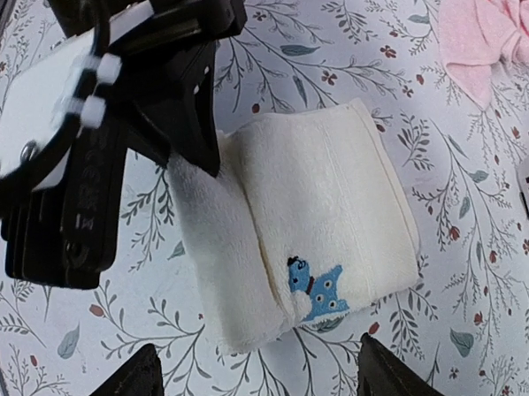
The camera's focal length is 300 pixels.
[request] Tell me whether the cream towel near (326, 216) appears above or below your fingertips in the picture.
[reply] above
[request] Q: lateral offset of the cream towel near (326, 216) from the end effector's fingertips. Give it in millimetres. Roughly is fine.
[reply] 44 right
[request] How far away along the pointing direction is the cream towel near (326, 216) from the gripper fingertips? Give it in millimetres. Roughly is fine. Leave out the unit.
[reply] 105
